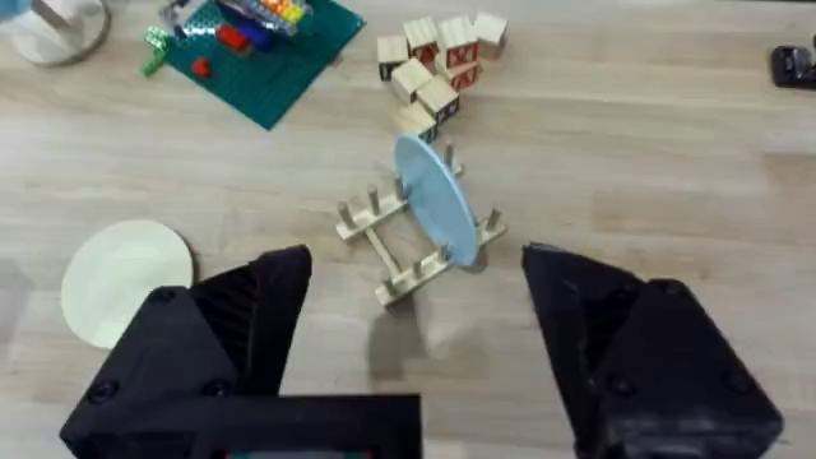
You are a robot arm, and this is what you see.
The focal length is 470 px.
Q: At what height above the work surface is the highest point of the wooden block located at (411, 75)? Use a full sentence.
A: The top of the wooden block located at (411, 75) is 0.031 m above the work surface.
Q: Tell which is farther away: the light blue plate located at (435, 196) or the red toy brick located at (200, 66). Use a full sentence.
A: Between the light blue plate located at (435, 196) and the red toy brick located at (200, 66), the one lying at greater depth is the red toy brick.
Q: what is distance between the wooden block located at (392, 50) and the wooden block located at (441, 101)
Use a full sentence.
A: In the real scene, the wooden block located at (392, 50) and the wooden block located at (441, 101) are separated by 0.074 m, point to point.
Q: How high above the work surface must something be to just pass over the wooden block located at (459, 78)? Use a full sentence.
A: The top of the wooden block located at (459, 78) is 0.032 m above the work surface.
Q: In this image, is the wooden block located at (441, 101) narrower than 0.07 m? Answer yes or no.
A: yes
